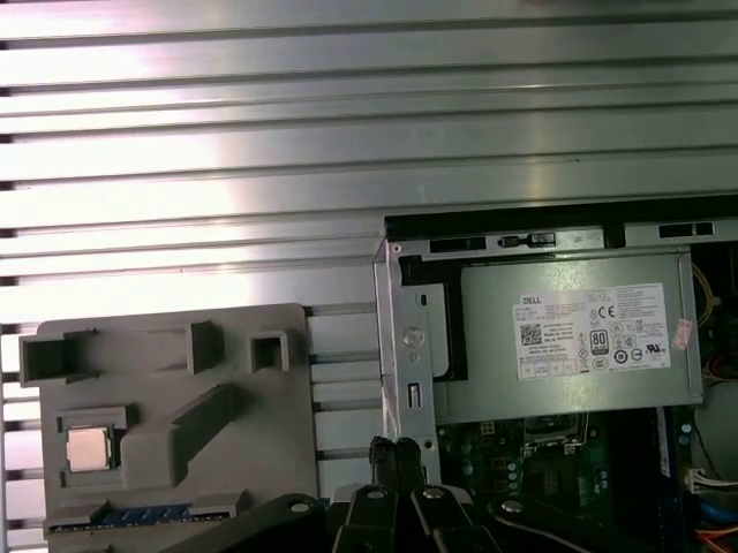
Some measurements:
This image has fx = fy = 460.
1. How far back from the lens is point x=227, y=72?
15.2 in.
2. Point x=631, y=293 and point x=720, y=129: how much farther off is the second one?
6.7 in.
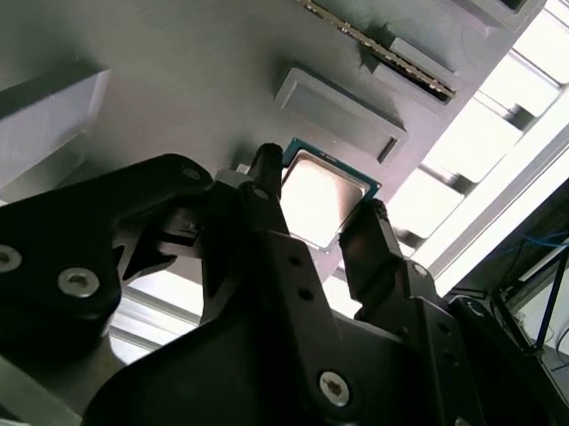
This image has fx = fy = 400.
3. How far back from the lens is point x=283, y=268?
3.3 in.
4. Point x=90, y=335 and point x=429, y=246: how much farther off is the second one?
6.1 in.
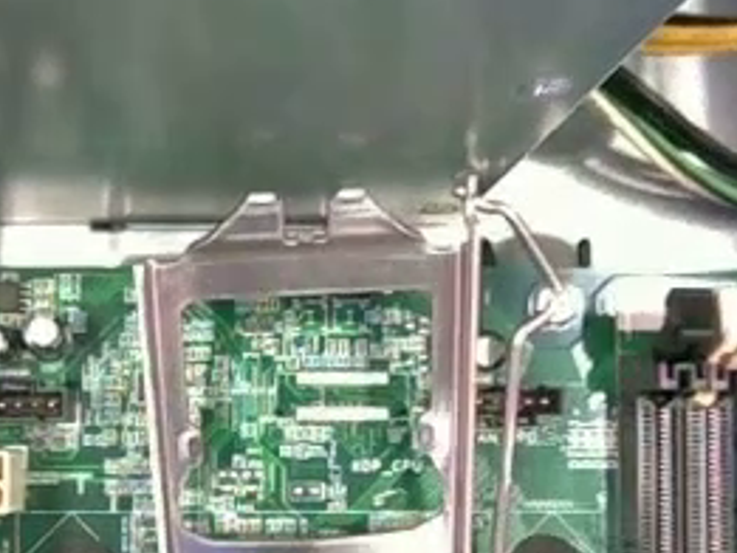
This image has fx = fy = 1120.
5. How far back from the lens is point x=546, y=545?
7.2 in.
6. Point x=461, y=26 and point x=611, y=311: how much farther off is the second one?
3.3 in.
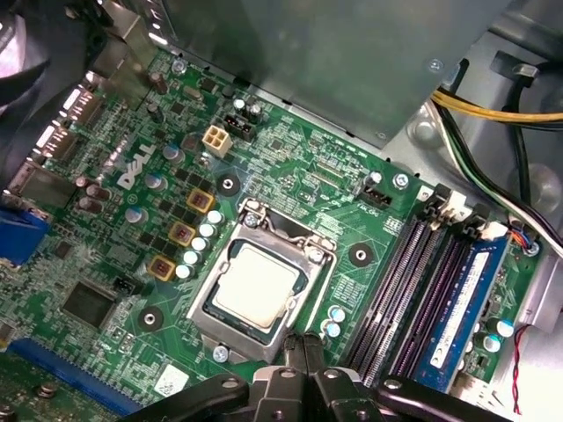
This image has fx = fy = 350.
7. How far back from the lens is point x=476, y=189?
7.4 in.
